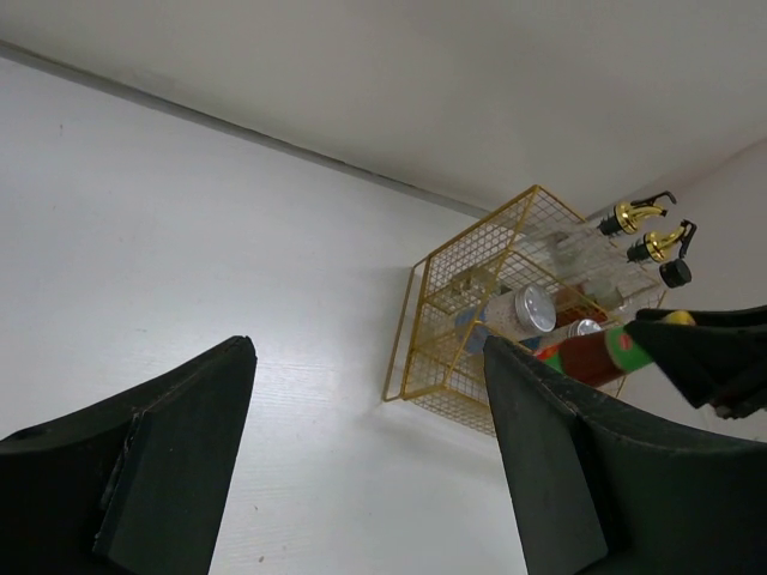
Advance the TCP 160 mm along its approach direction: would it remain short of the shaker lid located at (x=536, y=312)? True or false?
True
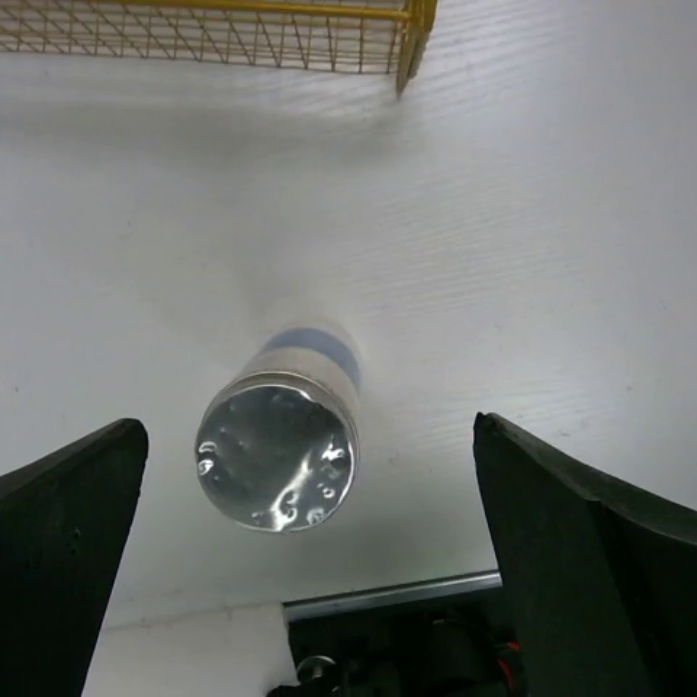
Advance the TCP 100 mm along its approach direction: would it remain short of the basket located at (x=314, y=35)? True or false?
True
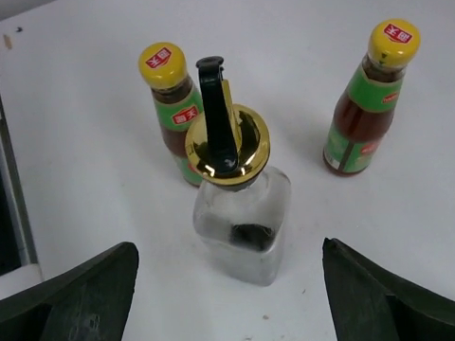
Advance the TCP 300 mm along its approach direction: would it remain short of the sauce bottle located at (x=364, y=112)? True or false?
False
